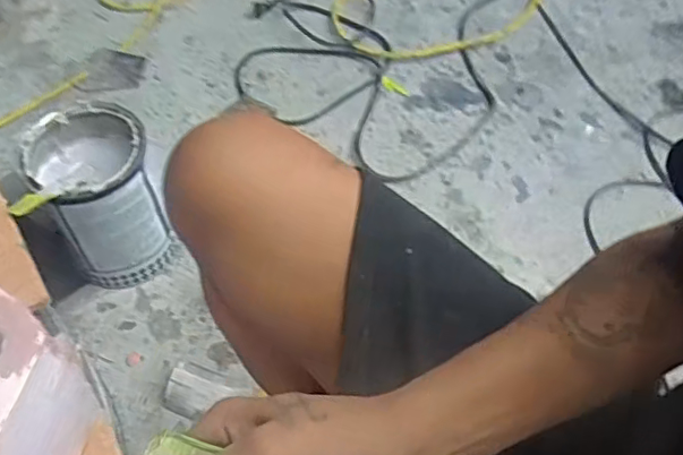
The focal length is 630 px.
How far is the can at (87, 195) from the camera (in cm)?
85.4
